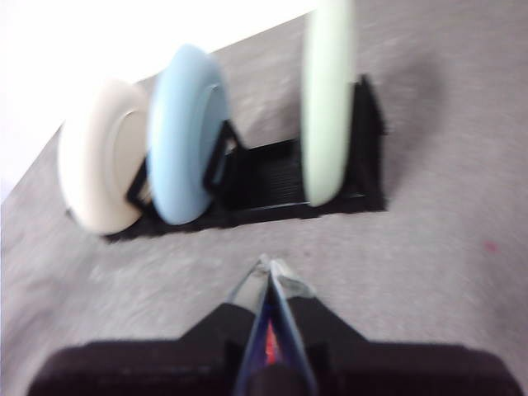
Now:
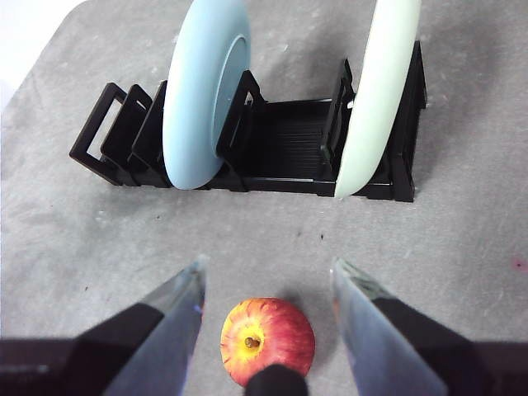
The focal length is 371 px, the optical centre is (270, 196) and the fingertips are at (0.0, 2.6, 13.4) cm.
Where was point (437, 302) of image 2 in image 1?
[422, 294]
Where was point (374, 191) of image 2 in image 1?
[350, 206]
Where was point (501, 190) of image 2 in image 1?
[463, 188]
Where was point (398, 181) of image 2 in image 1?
[369, 193]
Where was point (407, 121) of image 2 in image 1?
[364, 131]
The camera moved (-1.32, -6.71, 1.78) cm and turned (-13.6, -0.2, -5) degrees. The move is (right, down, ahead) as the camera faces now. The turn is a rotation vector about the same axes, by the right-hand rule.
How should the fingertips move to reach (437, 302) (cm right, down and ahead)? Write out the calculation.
Same point in image 1: (422, 294)
Lens distortion: small
Without the rotation = (422, 294) rotated by (13.6, 0.2, 5) degrees = (413, 216)
Parallax in y = 216 - 302 = -86 px
Pixels from centre = 216 - 196 = 20 px
Depth = (focal length × move down - pixels from centre × move ahead) / parallax = (371 × (-6.71) - 20 × 1.78) / (-86) = (-2489.41 - 35.6) / (-86) = -2525.01 / (-86) = 29.4 cm
Right of the camera ≈ 13.1 cm
Down from the camera ≈ 8.3 cm
Offset = (right, down, depth) - fingertips = (13.1, 8.3, 29.4) - (0.0, 2.6, 13.4) = (13.1, 5.7, 16.0) cm
Would closing now pinch that exact spot? no
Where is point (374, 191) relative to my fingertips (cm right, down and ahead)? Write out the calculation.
Same point in image 1: (350, 206)
Lens distortion: small
Without the rotation = (350, 206) rotated by (13.6, 0.2, 5) degrees = (356, 124)
Parallax in y = 124 - 191 = -67 px
Pixels from centre = 124 - 196 = -72 px
Depth = (focal length × move down - pixels from centre × move ahead) / parallax = (371 × (-6.71) - (-72) × 1.78) / (-67) = (-2489.41 - (-128.16)) / (-67) = -2361.25 / (-67) = 35.2 cm
Right of the camera = (x - centre x) × depth / focal length = (374 - 270) × 35.2 / 371 = 9.9 cm
Down from the camera = (y - centre y) × depth / focal length = (191 - 196) × 35.2 / 371 = -0.5 cm
Offset = (right, down, depth) - fingertips = (9.9, -0.5, 35.2) - (0.0, 2.6, 13.4) = (9.9, -3.1, 21.8) cm
Would closing now pinch that exact spot? no
